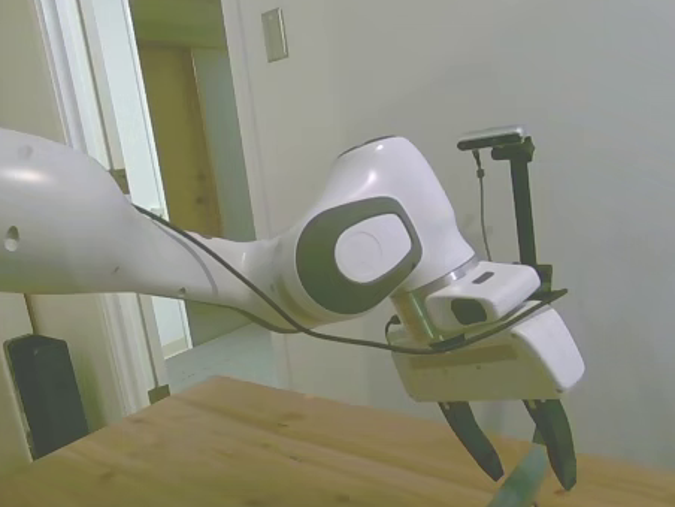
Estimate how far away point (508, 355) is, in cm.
48.4
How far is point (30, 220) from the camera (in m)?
0.363
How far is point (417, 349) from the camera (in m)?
0.576
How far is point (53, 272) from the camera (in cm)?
38.6
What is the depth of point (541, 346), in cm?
45.1
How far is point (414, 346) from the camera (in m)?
0.577
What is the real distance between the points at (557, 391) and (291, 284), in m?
0.224
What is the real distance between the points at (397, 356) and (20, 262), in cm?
37.2
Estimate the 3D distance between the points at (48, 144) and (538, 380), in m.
0.401
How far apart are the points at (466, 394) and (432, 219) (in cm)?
17.0
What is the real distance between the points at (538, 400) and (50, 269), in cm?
39.0
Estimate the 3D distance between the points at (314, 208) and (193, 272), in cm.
12.7
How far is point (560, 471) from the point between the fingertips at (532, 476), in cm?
5.2
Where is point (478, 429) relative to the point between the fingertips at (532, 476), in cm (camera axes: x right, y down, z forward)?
-4.2, -3.8, 3.1
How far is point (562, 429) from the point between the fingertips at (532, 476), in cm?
7.5
